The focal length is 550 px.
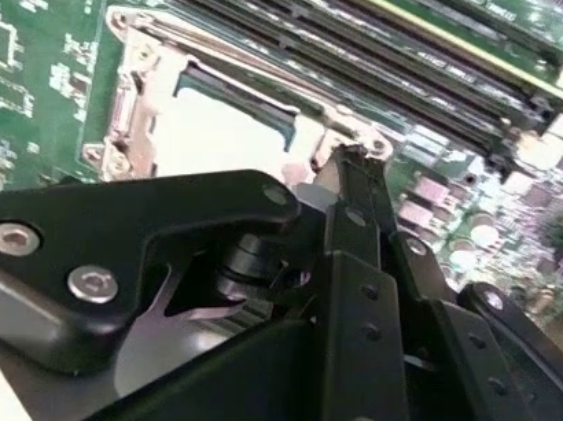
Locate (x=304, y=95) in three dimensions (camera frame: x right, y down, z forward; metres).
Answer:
(0.007, -0.037, 0.176)

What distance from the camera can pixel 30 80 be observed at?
0.204 metres

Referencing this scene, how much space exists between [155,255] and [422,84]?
0.102 meters

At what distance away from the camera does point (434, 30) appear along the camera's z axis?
5.99 inches

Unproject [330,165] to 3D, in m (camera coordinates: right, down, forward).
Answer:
(0.015, -0.013, 0.161)

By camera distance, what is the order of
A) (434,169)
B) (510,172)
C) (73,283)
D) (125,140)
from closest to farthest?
(73,283), (510,172), (434,169), (125,140)

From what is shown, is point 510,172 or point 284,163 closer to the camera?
point 510,172

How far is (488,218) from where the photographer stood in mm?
178

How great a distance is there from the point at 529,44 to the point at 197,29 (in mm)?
100

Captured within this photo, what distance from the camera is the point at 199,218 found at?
0.325 ft

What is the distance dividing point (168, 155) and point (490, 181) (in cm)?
11.1

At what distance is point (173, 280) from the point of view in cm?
10.4

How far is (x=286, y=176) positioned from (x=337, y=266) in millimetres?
93

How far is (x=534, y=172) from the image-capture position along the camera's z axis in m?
0.168

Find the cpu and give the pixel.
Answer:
(216, 130)

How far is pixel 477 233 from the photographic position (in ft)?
0.578

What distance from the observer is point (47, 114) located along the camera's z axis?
0.689ft

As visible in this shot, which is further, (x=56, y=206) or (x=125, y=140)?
(x=125, y=140)
